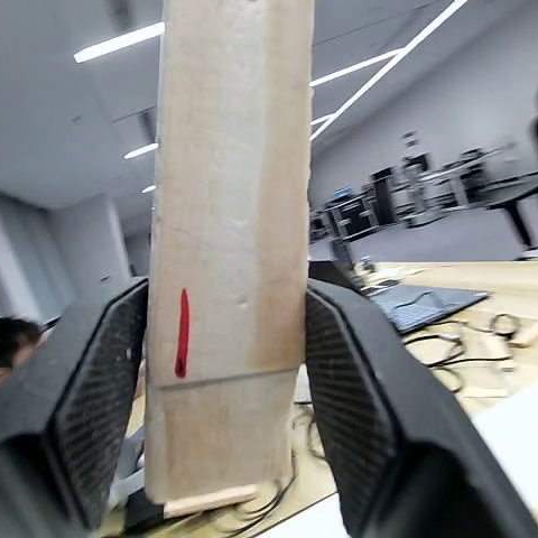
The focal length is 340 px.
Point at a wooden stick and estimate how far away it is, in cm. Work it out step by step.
Location: (228, 279)
Edges: (154, 248), (306, 253)
Span in the image = sqrt((306 - 154)^2 + (253 - 248)^2) = 152 px
Real span: about 3.8 cm
Distance = focal length * real span / span in the image = 340 * 3.8 / 152 = 8.5 cm
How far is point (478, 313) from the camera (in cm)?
76.0
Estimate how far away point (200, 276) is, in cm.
8.0
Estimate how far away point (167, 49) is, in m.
0.08
